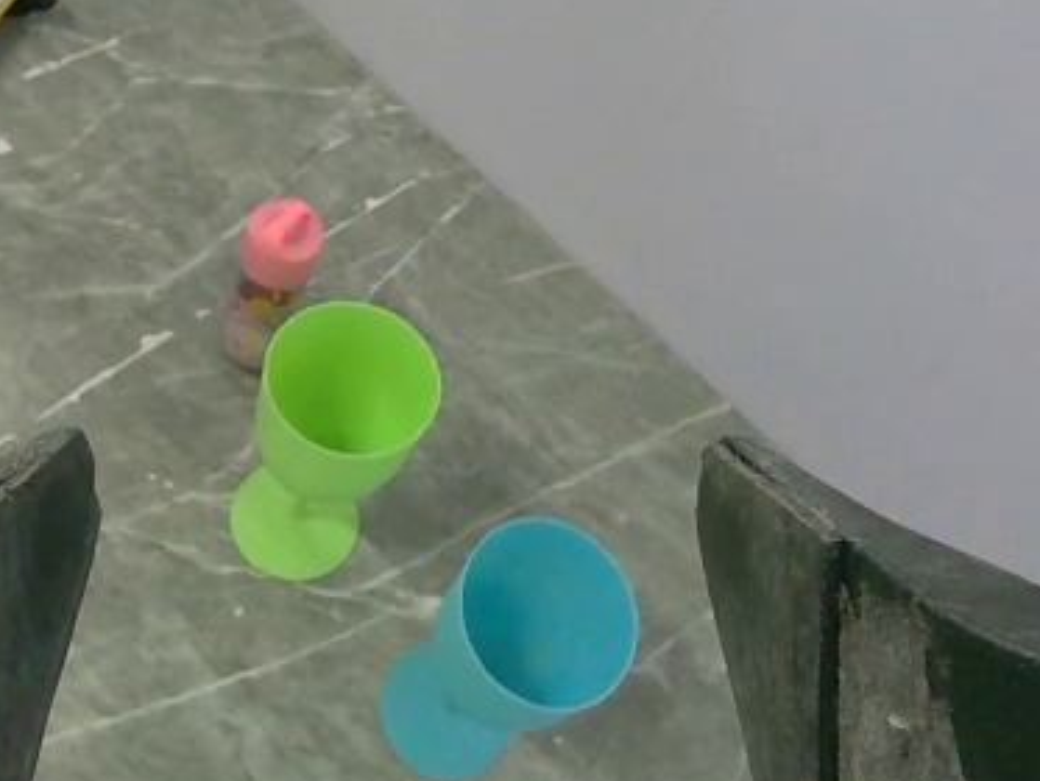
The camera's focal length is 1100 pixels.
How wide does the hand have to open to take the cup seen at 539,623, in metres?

about 0.078 m

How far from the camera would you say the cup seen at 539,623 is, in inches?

about 20.9 in

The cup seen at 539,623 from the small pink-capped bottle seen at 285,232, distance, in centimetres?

about 23.9 cm

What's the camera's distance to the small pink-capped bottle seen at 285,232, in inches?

about 23.0 in

